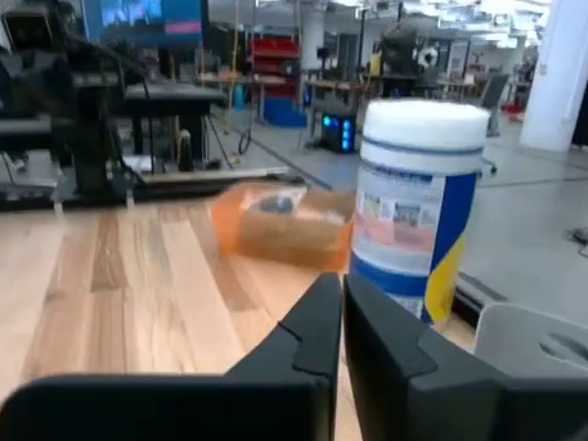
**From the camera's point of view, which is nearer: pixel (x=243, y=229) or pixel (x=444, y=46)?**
pixel (x=243, y=229)

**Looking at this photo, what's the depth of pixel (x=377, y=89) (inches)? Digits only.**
189.5

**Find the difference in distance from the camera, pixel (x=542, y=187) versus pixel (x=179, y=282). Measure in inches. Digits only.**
153.2

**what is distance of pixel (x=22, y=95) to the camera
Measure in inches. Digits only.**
17.4

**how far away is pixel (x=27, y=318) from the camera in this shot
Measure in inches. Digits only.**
16.0

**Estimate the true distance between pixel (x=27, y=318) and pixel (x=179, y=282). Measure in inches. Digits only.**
5.9

